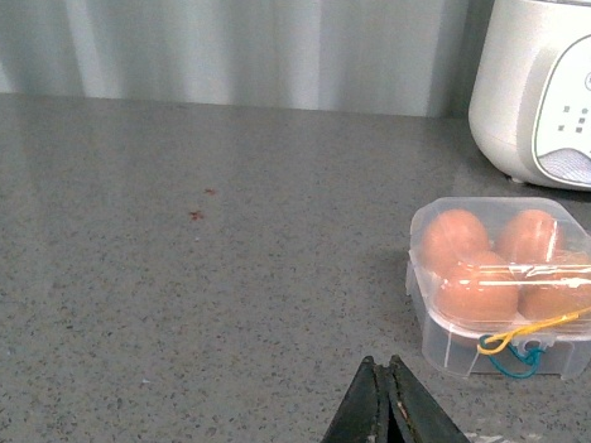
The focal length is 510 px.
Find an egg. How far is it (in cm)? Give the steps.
Location: (453, 235)
Edges: (420, 256), (481, 221)
Span in pixels = sqrt((481 - 420)^2 + (256 - 221)^2) = 70 px
True span ≈ 4.1 cm
Depth = focal length * true span / span in pixels = 510 * 4.1 / 70 = 29.9 cm
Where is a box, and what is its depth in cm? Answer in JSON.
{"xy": [508, 270], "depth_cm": 24.2}
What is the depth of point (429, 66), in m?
0.673
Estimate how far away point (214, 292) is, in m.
0.321
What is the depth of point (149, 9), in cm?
64.9
